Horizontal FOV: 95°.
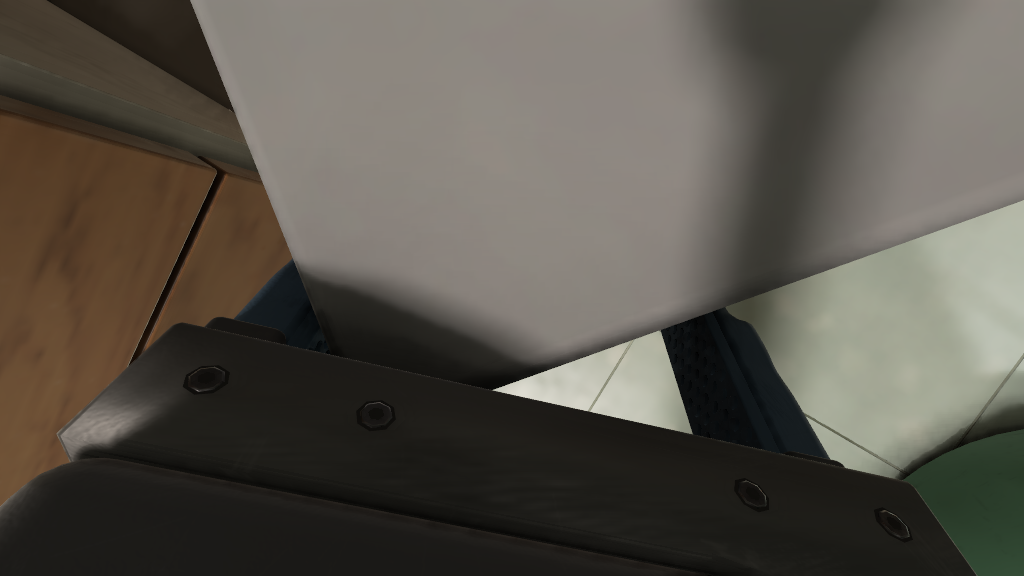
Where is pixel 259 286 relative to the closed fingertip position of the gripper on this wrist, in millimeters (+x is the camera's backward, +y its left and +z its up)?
(-95, 141, -11)

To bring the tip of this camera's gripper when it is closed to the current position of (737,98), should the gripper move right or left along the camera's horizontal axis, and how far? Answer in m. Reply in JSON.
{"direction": "right", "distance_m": 0.023}

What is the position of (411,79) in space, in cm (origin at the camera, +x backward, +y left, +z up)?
(-7.4, 1.6, 3.3)

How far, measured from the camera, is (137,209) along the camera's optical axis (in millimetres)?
169

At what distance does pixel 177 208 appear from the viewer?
183 millimetres

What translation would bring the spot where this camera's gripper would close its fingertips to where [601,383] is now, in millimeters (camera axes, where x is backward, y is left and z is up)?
(-539, -123, -152)

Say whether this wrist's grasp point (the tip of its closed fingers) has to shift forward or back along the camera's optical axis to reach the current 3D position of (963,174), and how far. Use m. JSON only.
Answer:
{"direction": "back", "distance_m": 0.091}

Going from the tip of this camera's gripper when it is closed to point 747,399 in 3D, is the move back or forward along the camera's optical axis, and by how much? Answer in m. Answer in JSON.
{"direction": "back", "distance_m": 0.052}

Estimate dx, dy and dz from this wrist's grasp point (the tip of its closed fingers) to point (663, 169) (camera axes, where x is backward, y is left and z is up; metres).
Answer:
(0.084, -0.014, 0.005)

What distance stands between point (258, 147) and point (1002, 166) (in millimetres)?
107

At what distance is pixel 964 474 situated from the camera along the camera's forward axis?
52.6 cm

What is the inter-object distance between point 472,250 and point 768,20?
0.052m

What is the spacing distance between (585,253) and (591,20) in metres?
0.034

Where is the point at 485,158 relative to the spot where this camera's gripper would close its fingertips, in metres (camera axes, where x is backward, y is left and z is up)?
(0.079, 0.012, 0.008)

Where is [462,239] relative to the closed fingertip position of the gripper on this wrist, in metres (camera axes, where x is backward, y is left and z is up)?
(0.078, 0.016, -0.004)

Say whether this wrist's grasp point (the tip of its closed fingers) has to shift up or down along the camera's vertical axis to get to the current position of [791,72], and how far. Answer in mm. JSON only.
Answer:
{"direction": "up", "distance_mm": 17}

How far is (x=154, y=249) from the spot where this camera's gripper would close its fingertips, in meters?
0.151

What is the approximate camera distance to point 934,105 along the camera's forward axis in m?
0.062

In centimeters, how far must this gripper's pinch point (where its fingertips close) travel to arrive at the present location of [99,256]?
15.5

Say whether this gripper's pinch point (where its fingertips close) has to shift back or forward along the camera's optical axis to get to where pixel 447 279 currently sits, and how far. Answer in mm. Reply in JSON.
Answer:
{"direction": "back", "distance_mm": 77}
